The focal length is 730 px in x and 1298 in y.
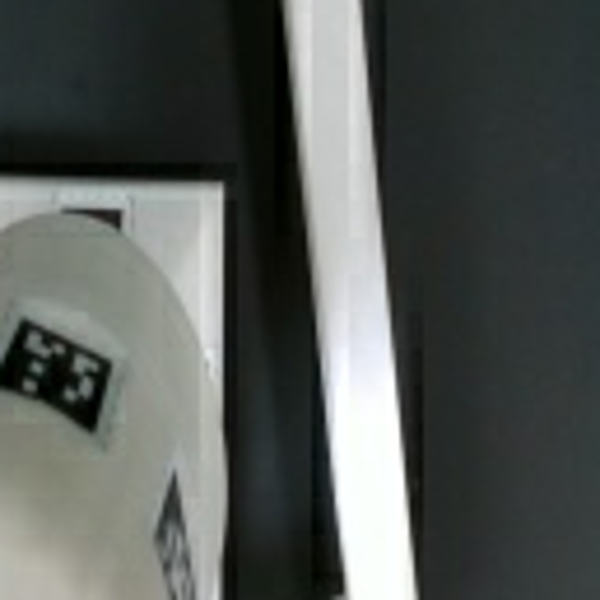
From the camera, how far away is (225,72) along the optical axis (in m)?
0.247

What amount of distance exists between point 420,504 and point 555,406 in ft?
0.171

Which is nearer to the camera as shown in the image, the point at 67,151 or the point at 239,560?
the point at 67,151

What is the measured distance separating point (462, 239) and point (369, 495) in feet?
0.207

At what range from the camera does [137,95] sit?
0.801 feet

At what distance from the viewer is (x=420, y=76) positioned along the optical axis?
0.255 meters

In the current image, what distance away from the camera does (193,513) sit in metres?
0.170

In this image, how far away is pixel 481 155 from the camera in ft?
0.854

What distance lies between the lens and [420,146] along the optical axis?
257mm

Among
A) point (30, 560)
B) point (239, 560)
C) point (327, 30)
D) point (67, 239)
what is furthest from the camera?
point (239, 560)

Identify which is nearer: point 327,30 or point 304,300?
point 327,30

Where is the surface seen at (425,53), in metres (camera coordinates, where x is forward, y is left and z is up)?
(0.254, -0.042, 0.047)

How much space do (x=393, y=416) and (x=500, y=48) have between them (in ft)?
0.267

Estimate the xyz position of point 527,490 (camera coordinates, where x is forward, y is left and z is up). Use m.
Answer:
(0.276, -0.083, -0.039)

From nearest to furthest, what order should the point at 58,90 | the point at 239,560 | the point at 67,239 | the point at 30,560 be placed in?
the point at 30,560 < the point at 67,239 < the point at 58,90 < the point at 239,560

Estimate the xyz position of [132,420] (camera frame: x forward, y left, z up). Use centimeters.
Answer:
(15.3, 3.5, -1.4)

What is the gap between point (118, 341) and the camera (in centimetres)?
16.3

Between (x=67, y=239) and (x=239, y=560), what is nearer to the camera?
(x=67, y=239)

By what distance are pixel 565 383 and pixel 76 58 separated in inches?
7.23

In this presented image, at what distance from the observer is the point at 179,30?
0.799ft

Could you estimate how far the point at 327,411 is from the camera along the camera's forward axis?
26.3cm

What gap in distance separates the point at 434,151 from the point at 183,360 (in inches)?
4.39

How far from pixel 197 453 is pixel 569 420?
6.11 inches
